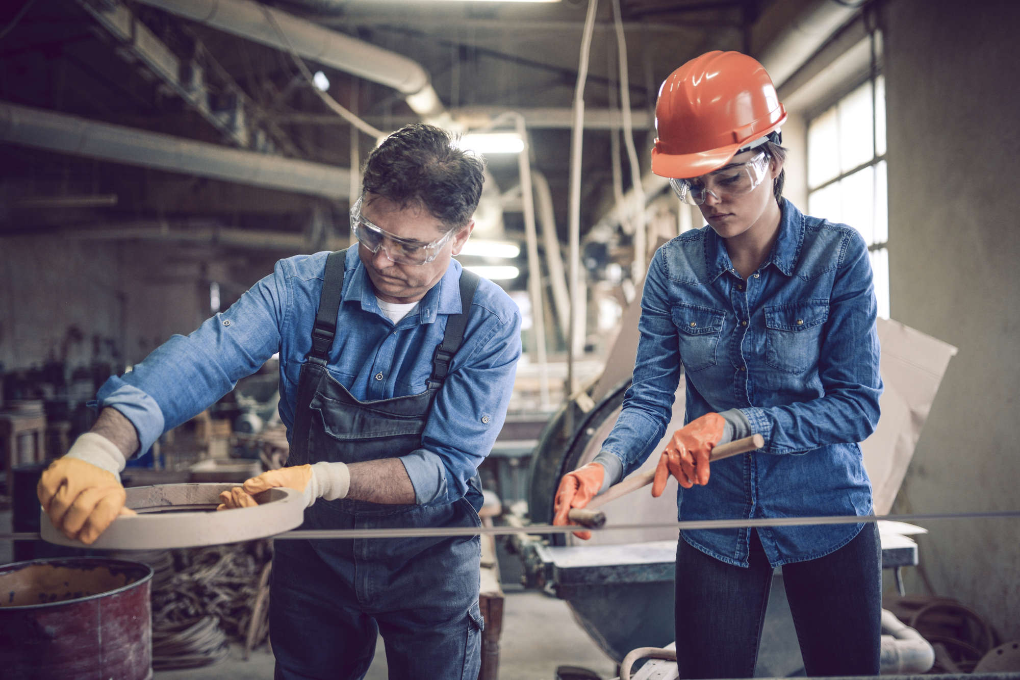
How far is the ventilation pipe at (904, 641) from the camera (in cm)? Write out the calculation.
Opposite edges: (882, 608), (882, 674)
Real span ≈ 24.8 cm
Apparent span = 674 − 608 = 66 px
Focal length ≈ 680 px
Distance = focal length × real span / apparent span = 680 × 24.8 / 66 = 255.5 cm
